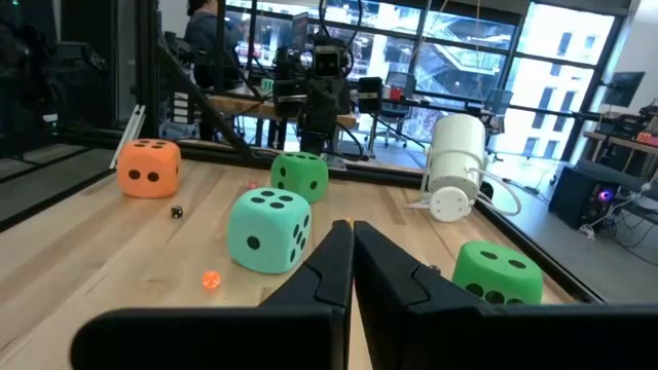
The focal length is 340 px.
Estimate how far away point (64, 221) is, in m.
0.434
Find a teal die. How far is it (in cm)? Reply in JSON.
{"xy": [270, 212], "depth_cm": 37.3}
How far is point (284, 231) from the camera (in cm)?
37.3
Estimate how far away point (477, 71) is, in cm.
419.7
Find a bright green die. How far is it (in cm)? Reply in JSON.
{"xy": [497, 272], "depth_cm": 31.9}
